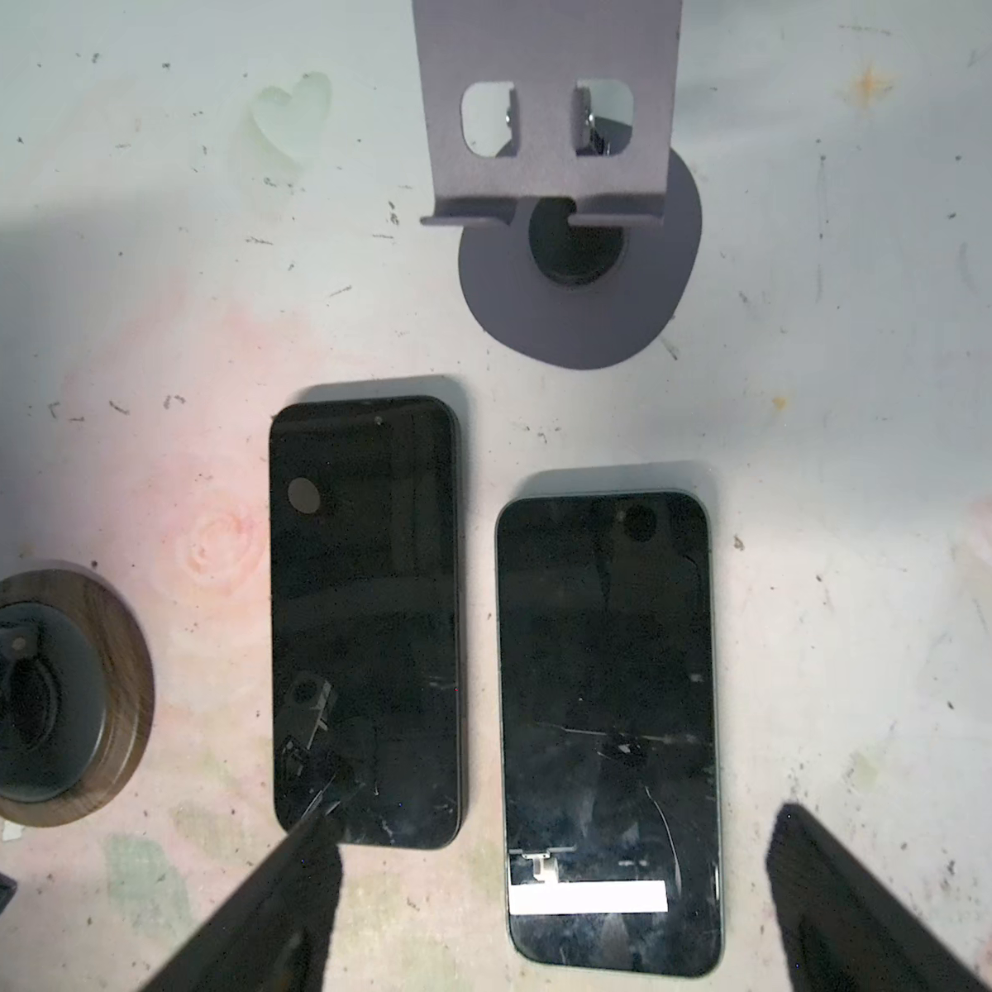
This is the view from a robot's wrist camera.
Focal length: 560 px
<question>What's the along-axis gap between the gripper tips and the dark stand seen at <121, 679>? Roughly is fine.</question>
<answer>102 mm</answer>
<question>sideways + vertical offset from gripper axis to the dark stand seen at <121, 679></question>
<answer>left by 163 mm and down by 61 mm</answer>
